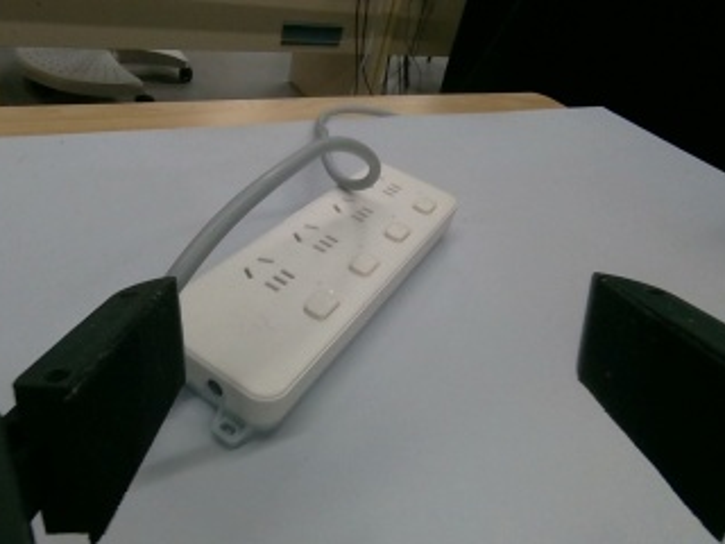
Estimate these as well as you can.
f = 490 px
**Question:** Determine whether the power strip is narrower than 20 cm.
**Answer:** Yes.

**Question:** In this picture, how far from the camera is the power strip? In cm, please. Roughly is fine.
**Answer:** The depth is 25 cm.

